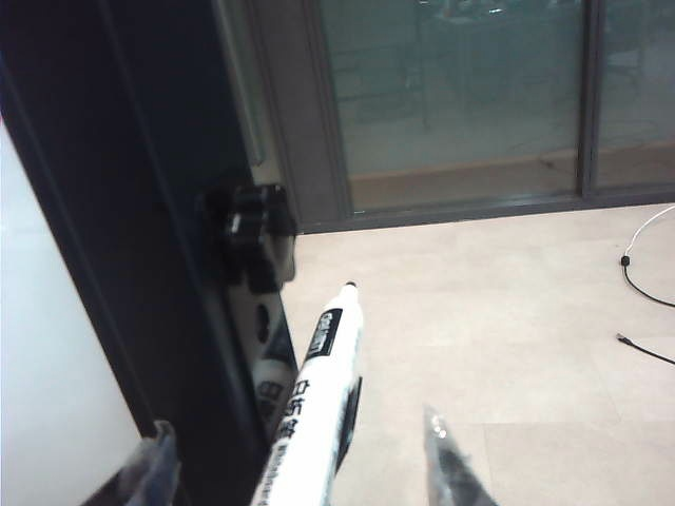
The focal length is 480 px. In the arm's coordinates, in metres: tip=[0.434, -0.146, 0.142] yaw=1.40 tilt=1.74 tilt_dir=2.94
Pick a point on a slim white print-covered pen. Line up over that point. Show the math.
Slim white print-covered pen: pixel (314, 423)
Spot straight below the gripper: (304, 463)
Error right in the picture ≈ 0.002 m
Error up in the picture ≈ 0.012 m
Picture right, in the arm's axes = (cos(yaw), sin(yaw)) = (cos(1.40), sin(1.40)) = (0.170, 0.985)
Picture up, in the arm's axes = (-sin(yaw), cos(yaw)) = (-0.985, 0.170)
Move = error right * picture right + error up * picture up = 0.002 * (0.170, 0.985) + 0.012 * (-0.985, 0.170) = (-0.011, 0.004) m
Goal = tip + move = (0.434, -0.146) + (-0.011, 0.004) = (0.423, -0.142) m
Distance to move = sqrt((-0.011)^2 + 0.004^2) = 0.012 m
Lined up before moving (within 0.02 m)? 0.012 < 0.02, so yes
